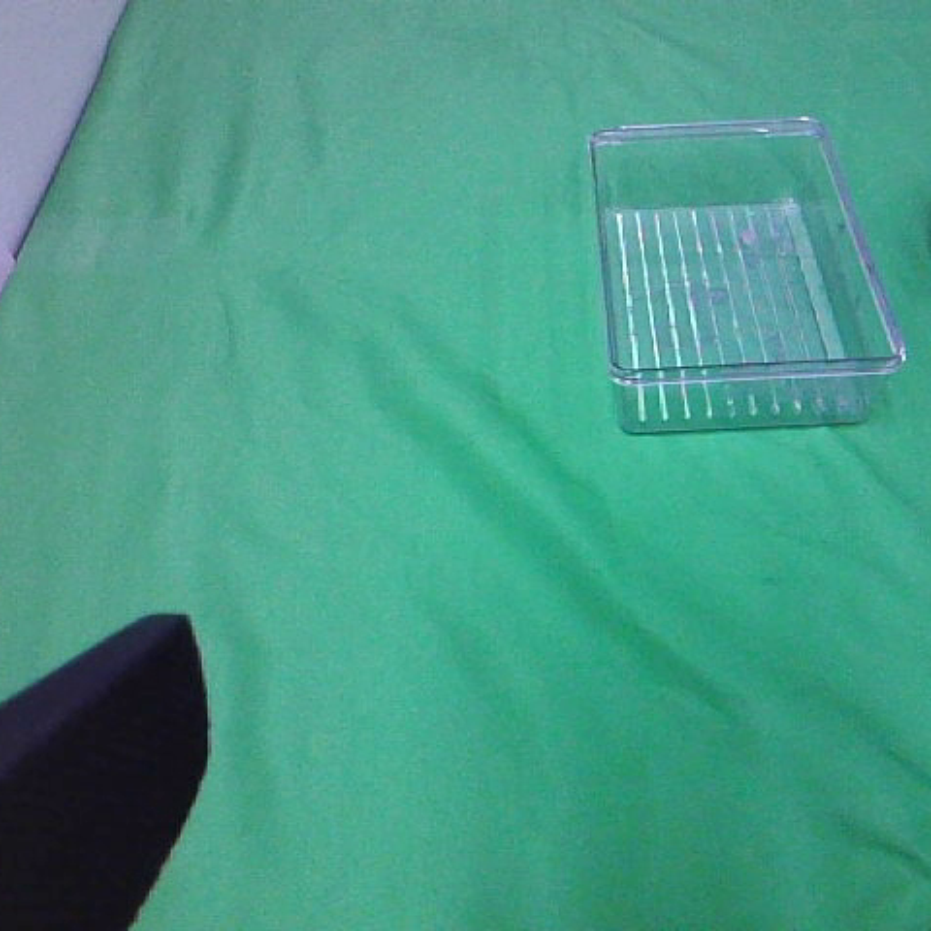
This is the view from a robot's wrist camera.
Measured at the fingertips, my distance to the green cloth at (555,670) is 272 millimetres.
